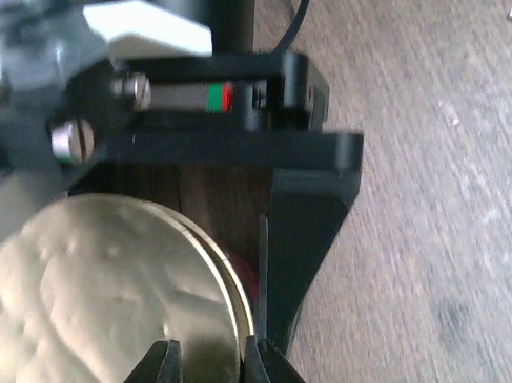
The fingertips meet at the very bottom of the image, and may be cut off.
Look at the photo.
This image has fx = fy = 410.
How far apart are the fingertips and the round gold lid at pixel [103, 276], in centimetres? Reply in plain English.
Around 3.7 cm, I'd say.

